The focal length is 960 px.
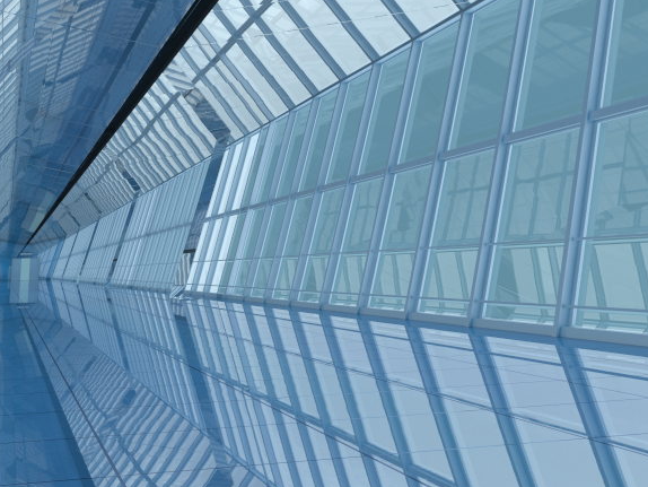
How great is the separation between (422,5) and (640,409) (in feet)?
29.5

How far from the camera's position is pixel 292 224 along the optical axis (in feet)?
122

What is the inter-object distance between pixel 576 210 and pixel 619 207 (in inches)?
1265

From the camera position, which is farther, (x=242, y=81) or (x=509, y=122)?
(x=242, y=81)

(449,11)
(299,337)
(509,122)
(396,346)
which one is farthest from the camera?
(449,11)

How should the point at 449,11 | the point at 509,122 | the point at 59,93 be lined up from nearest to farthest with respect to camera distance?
the point at 509,122, the point at 449,11, the point at 59,93

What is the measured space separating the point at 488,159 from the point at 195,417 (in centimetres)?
3263

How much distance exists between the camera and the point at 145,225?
44.6 metres

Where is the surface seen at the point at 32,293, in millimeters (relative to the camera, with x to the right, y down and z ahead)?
(-11127, 1801, 38347)

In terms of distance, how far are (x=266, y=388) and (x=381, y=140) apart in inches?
1173

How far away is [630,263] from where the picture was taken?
41.2m

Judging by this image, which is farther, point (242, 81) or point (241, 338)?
point (242, 81)

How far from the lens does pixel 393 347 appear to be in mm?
9665

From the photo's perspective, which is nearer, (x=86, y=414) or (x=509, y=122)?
(x=86, y=414)

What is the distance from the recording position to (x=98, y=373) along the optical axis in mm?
7900

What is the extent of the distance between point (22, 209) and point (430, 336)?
42679mm

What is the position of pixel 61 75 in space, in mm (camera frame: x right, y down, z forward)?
(-4280, -2629, 15422)

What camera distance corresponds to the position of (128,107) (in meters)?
18.4

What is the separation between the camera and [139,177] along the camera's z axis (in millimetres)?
37451

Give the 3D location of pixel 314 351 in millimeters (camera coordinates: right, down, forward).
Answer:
(-94, 915, 9369)

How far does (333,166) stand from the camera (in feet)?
120

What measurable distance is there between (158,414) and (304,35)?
29.7 feet

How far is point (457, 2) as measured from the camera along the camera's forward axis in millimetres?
13931
